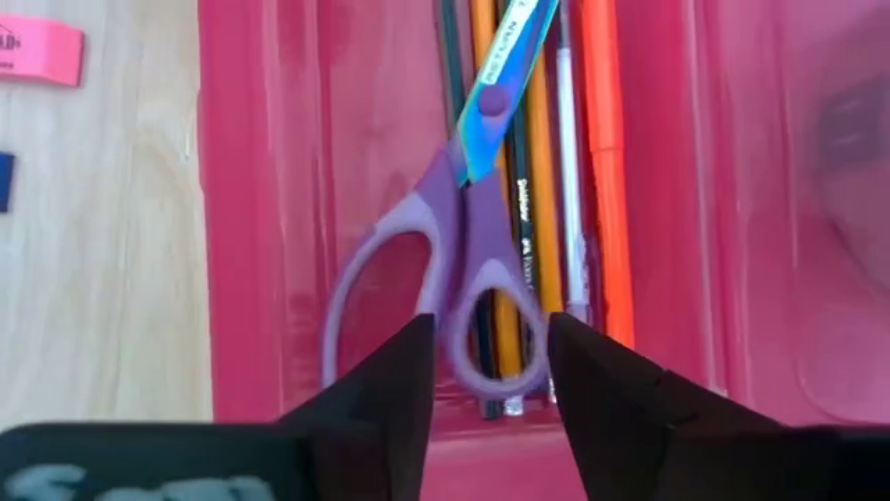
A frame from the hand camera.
Prompt: How far forward is the purple-handled scissors, measured from the fingertips along where the gripper points?
Response: The purple-handled scissors is 2.0 inches ahead.

Prompt: how much do we shift the wrist sideways to center the fingers on the purple-handled scissors
Response: 0.3 inches to the left, approximately.

Prompt: Tell me how the hand must move, in its own frame, to be at the pink eraser seen at (42, 43).
Response: It's 5.8 inches to the left, 2.7 inches up and 2.7 inches forward.

Prompt: In image terms, is the blue eraser seen at (7, 159) left of the end effector? True or false?
Response: True

Prompt: If we only count the gripper's forward direction, how far is the blue eraser seen at (7, 159) from the fingertips?
Response: About 2.2 inches along the axis.

Prompt: Should the gripper go up or down in the onboard camera view so it's aimed squarely at the blue eraser seen at (7, 159)?
Response: Move the hand up.

